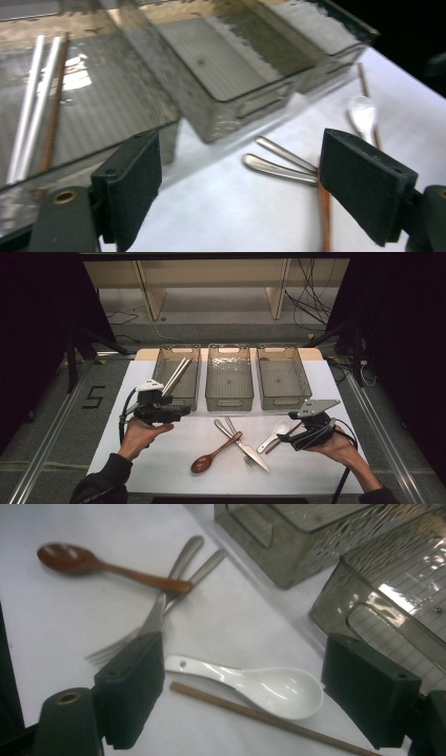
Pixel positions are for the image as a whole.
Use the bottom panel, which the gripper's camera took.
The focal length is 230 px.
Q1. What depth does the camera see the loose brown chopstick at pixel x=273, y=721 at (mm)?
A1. Roughly 183mm.

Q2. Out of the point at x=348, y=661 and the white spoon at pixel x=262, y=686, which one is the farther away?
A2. I think the white spoon at pixel x=262, y=686.

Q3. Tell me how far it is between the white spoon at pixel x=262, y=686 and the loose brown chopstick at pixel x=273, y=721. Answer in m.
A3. Roughly 0.03m in a straight line.

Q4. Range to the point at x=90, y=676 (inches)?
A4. Its depth is about 8in.

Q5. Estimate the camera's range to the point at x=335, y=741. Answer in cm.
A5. It's 18cm away.

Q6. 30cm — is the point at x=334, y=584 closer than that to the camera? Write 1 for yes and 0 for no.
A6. 1

